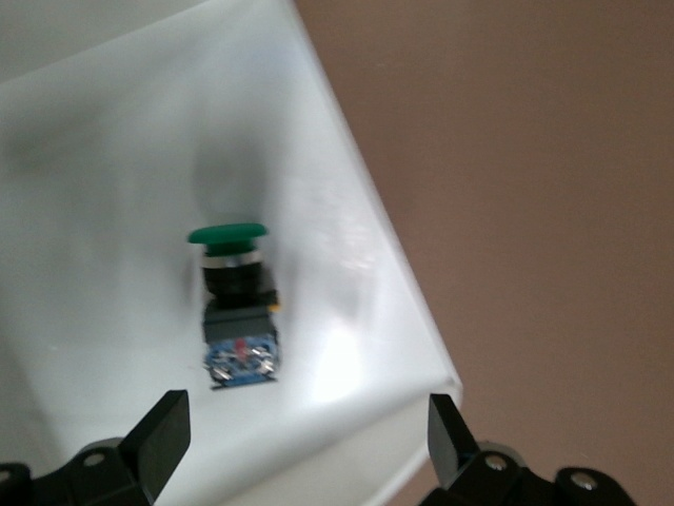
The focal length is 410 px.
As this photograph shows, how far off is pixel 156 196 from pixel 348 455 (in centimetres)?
18.4

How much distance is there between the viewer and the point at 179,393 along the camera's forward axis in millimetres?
143

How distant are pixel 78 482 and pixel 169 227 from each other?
0.152 metres

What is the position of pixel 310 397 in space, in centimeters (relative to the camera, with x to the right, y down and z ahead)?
(-1.8, 8.9, 25.4)

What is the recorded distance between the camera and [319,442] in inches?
9.94

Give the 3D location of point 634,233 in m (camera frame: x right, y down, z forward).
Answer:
(0.240, -0.017, 0.328)

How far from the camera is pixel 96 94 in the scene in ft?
0.704

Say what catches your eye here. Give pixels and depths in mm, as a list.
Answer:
- button [234, 307]: 201 mm
- drawer floor [106, 210]: 222 mm

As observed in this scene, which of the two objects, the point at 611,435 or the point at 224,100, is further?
the point at 611,435

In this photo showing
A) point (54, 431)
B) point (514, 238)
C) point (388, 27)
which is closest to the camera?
point (54, 431)

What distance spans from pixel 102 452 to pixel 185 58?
0.196 meters

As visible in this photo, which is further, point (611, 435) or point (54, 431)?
point (611, 435)

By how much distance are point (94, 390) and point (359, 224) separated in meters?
0.181

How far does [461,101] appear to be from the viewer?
0.300m

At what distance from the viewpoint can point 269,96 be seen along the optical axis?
23.2 cm

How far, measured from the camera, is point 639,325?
33.8cm

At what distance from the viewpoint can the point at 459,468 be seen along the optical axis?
11.3 centimetres

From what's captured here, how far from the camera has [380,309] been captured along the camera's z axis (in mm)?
267
